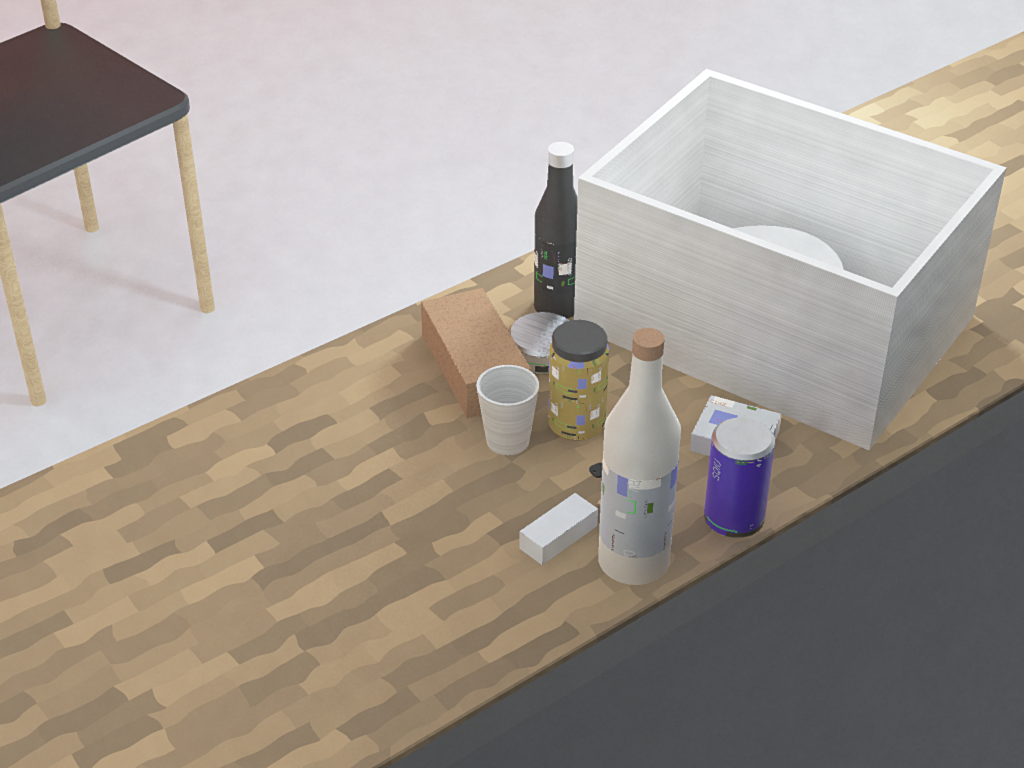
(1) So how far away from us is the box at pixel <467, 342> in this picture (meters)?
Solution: 2.02
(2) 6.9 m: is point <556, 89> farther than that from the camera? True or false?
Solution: false
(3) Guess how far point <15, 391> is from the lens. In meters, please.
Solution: 3.10
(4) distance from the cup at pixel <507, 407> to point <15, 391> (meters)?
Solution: 1.51
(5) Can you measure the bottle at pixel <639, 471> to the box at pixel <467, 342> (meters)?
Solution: 0.40
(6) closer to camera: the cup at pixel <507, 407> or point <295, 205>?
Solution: cup at pixel <507, 407>
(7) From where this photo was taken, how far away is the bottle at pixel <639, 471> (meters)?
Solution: 1.69
